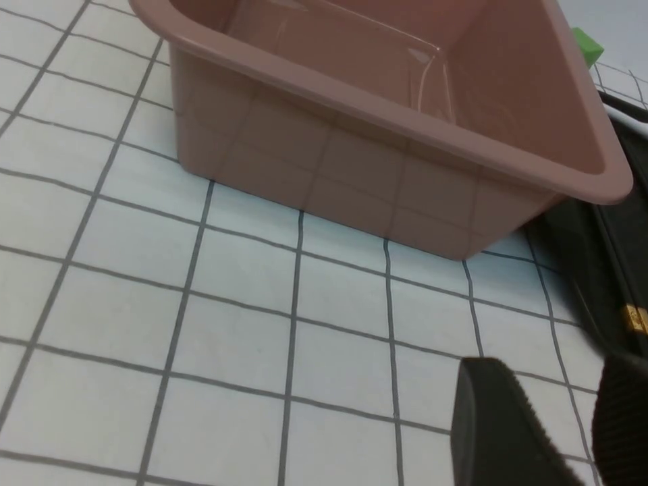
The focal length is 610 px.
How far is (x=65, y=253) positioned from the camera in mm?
247

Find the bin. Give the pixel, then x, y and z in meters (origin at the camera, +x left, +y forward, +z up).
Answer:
(395, 128), at (-0.029, 0.250, 0.047)

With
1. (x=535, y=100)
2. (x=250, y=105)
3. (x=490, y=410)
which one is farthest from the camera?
(x=535, y=100)

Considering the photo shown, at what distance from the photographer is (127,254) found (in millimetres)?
259

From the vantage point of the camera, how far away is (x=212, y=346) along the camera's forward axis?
24.3cm

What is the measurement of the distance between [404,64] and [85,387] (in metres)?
0.362

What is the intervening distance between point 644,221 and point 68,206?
36.8 cm

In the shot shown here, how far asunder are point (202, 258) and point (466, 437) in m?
0.190

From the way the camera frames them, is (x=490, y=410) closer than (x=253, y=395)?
Yes

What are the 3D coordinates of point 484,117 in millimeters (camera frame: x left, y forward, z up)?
(-105, 402, 82)

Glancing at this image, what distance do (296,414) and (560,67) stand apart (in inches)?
9.53

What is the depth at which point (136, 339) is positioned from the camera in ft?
0.764

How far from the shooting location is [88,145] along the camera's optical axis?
29.3cm

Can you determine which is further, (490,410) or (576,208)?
(576,208)

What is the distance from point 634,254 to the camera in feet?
1.276

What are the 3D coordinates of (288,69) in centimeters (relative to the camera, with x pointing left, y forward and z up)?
(1.4, 24.1, 6.8)

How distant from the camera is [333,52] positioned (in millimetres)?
452

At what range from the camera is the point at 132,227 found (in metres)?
0.269
